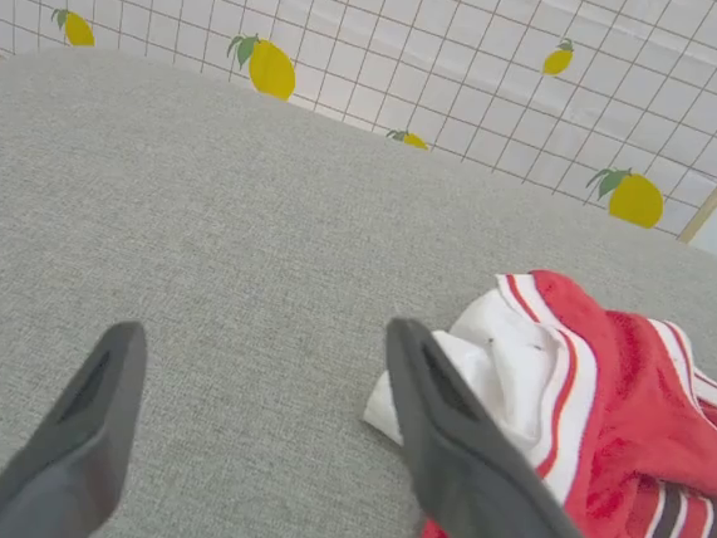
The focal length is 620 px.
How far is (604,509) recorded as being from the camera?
0.21 meters

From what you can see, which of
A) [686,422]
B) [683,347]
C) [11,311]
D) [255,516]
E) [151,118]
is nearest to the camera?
[255,516]

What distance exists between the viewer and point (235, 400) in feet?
0.72

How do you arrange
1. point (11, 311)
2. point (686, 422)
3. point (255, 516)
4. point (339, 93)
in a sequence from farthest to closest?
point (339, 93), point (686, 422), point (11, 311), point (255, 516)

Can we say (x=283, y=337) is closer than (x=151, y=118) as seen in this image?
Yes

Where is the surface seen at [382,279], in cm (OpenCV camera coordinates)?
(1.1, 0.5, 30.3)

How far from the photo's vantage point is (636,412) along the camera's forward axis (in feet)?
0.80

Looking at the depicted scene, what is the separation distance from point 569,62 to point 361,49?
284 mm

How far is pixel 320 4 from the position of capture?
90.2 cm

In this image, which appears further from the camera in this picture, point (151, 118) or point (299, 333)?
point (151, 118)

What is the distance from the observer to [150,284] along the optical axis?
9.86 inches

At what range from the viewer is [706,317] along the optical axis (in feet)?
1.26

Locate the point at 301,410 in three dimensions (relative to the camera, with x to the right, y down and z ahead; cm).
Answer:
(-2.1, 5.2, 22.5)

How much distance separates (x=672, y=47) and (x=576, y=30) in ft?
0.40

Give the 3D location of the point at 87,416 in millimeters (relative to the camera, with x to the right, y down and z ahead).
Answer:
(-38, 21, 79)

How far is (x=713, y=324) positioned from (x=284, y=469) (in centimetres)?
28.5

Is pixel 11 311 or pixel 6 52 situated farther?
pixel 6 52

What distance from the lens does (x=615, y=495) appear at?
219 mm

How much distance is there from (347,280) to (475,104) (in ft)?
2.37

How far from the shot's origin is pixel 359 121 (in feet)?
3.22

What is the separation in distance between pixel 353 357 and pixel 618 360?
0.10 m

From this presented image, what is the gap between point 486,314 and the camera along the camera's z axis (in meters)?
0.25

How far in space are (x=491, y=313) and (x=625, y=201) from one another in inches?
32.43
